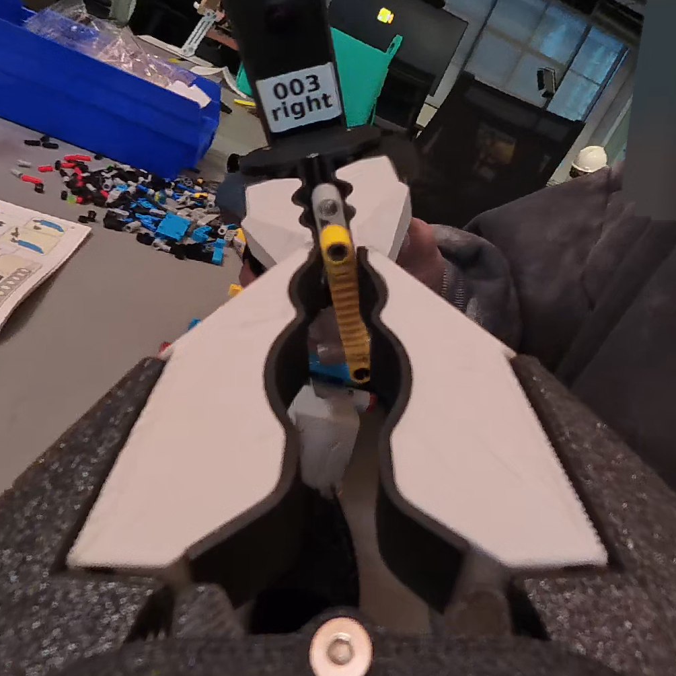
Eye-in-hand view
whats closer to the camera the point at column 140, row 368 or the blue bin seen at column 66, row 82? The point at column 140, row 368
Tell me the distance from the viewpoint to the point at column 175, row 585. 6.4 cm
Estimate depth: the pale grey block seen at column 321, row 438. 18.5 cm
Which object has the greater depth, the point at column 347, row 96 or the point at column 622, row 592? The point at column 347, row 96
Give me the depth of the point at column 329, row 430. 18.3 cm
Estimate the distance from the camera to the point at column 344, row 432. 18.4 cm
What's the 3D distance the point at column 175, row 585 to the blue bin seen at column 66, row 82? 65.3 cm
